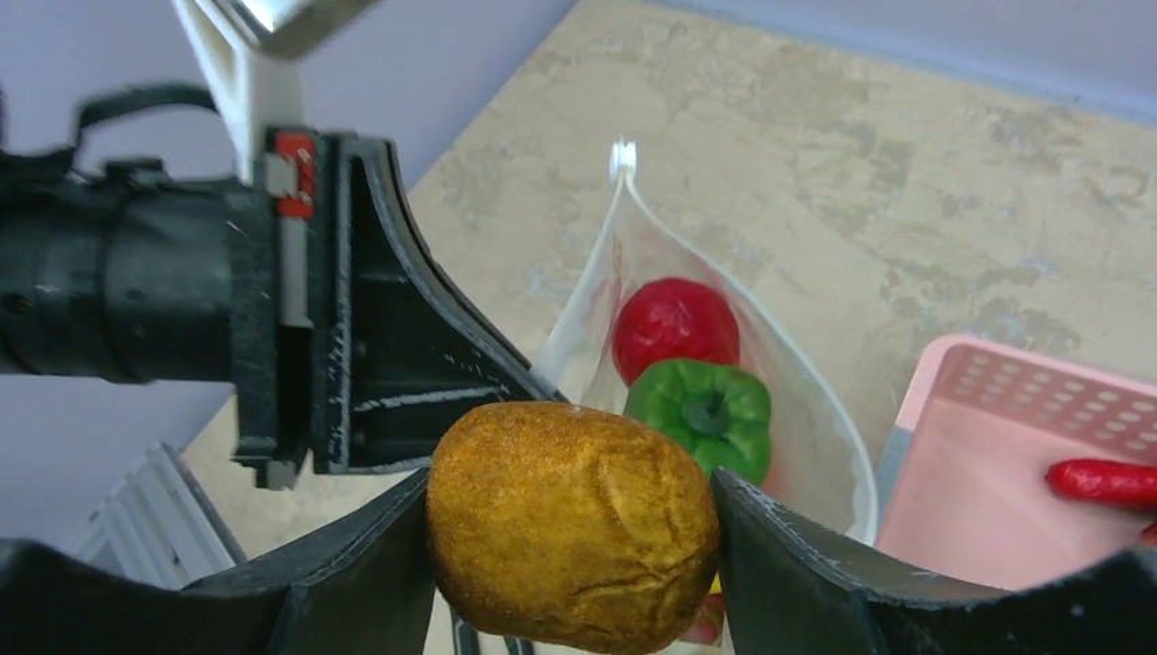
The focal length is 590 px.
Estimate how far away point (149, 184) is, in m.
0.16
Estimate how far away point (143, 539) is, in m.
0.57
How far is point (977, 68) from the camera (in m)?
0.50
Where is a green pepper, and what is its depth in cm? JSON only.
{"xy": [700, 401], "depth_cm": 27.5}
